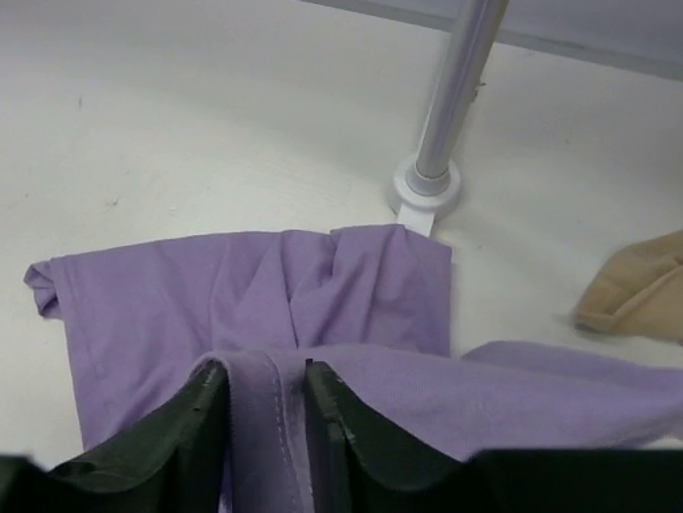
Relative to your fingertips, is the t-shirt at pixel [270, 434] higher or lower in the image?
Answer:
lower
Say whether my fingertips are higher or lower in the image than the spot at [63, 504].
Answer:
higher
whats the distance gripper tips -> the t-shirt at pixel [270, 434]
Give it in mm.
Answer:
21
